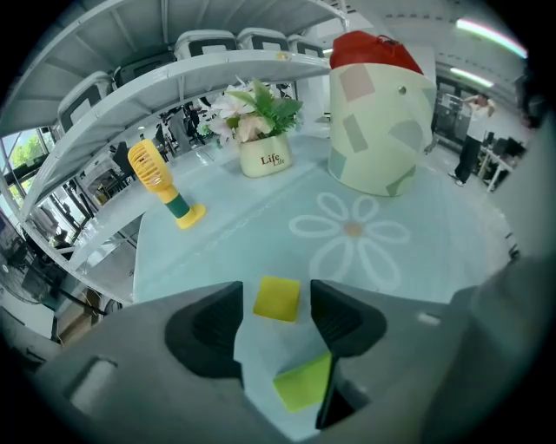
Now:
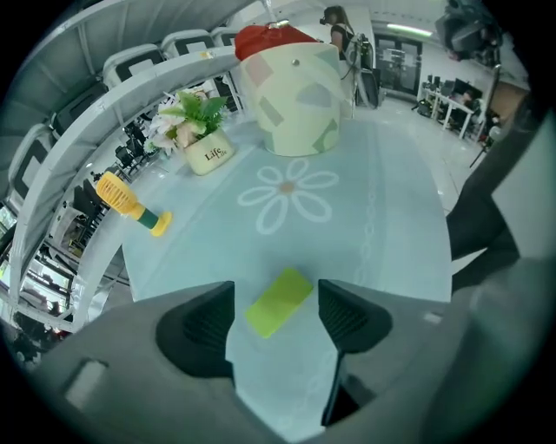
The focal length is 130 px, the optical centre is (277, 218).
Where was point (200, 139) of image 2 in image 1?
[261, 138]
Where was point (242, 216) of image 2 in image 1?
[293, 248]
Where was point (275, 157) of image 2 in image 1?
[339, 185]
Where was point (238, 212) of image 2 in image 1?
[288, 241]
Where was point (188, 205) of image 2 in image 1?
[226, 207]
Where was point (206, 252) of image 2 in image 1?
[236, 278]
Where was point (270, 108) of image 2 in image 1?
[356, 131]
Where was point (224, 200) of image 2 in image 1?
[272, 218]
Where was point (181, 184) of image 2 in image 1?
[224, 179]
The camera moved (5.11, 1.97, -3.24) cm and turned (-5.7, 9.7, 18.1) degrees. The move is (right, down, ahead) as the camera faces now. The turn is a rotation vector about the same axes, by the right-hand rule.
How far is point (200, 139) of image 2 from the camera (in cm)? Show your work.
In image 1: (261, 138)
Lens distortion: too large to triangulate
Depth ≈ 23.9 cm
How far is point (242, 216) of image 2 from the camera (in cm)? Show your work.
In image 1: (293, 248)
Lens distortion: small
With the camera's turn undone = (293, 248) rotated by (5.7, -9.7, -18.1) degrees = (277, 232)
Disparity in x = 277 − 242 = 35 px
Pixels from centre = 277 − 277 = 0 px
Depth = (focal length × move right − pixels from centre × move ahead) / disparity = (130 × 5.11 − 0 × (-3.24)) / 35 = (664.3 − 0) / 35 = 664.3 / 35 = 19.0 cm
